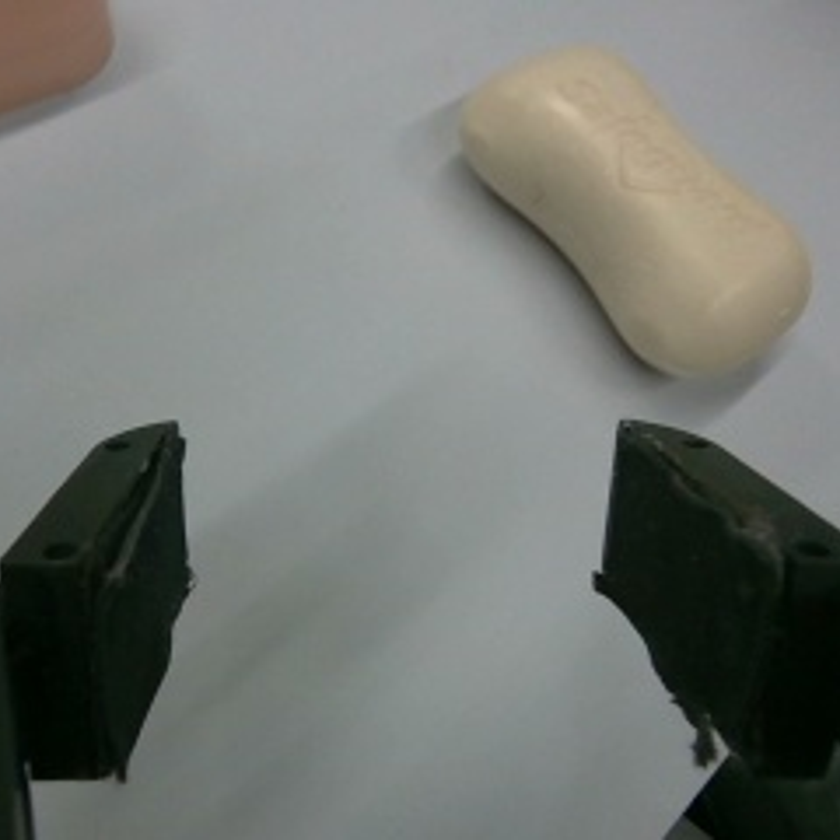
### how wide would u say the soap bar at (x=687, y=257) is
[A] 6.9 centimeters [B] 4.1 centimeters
[B] 4.1 centimeters

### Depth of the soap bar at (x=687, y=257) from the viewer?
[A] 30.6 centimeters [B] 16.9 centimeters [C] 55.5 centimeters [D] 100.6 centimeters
[B] 16.9 centimeters

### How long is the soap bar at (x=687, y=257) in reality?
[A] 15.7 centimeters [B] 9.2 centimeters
[B] 9.2 centimeters

